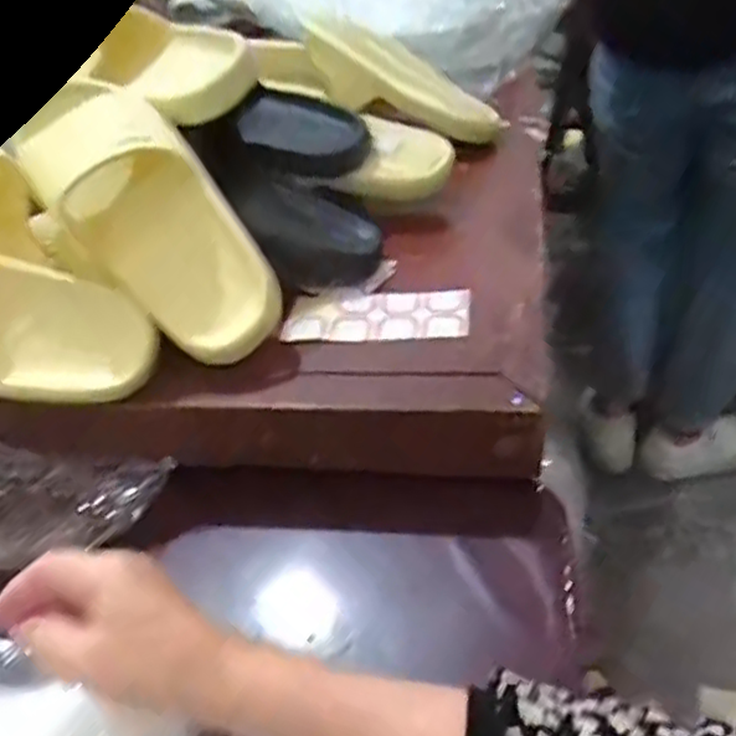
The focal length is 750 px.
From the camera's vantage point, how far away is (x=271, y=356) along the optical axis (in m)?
0.548

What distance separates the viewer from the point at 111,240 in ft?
1.759

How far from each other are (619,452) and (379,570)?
4.120 feet

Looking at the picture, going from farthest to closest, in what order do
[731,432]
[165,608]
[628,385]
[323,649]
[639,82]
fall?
[628,385] → [731,432] → [639,82] → [323,649] → [165,608]

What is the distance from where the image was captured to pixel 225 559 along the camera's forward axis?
52.4 cm

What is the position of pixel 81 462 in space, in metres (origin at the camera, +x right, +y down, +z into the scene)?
(-0.218, 0.072, 0.571)

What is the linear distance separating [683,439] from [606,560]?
1.006ft

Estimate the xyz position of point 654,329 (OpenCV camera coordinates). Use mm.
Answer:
(601, -80, 1583)

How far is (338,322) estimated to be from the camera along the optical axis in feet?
1.850

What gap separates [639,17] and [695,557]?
37.80 inches

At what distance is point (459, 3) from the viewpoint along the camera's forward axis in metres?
0.951

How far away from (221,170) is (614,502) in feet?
3.860

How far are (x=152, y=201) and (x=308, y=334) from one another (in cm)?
14.6

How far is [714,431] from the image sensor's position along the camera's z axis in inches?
57.87

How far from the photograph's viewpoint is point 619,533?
1.387 m

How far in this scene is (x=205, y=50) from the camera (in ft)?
1.941

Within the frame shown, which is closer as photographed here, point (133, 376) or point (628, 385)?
point (133, 376)

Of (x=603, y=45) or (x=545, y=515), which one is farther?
(x=603, y=45)

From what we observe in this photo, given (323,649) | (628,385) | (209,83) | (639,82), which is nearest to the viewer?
(323,649)

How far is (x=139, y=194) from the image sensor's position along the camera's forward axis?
0.538 metres

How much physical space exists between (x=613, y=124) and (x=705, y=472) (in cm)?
78.9

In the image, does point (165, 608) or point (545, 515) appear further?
point (545, 515)

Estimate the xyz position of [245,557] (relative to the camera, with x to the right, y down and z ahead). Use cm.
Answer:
(-8.5, 13.2, 52.1)
